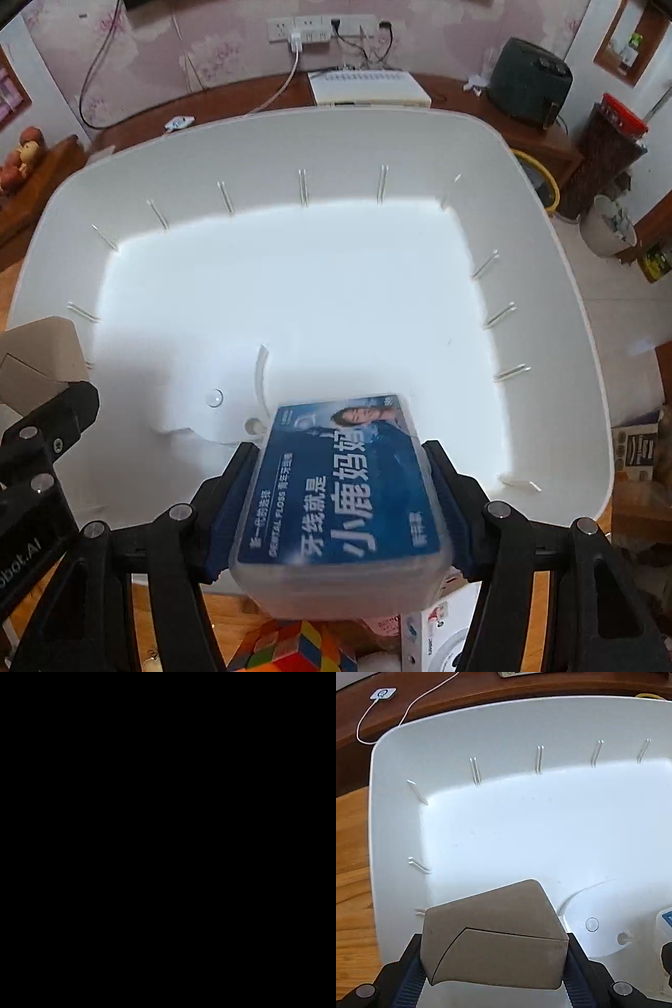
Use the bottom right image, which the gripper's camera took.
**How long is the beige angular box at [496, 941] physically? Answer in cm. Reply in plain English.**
Estimated 5.3 cm.

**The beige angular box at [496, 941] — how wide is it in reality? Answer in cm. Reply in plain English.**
I'd estimate 3.6 cm.

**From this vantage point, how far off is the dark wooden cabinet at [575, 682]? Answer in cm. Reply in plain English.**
Close to 62.2 cm.

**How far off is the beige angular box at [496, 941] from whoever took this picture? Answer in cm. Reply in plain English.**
The beige angular box at [496, 941] sits about 8.9 cm away.

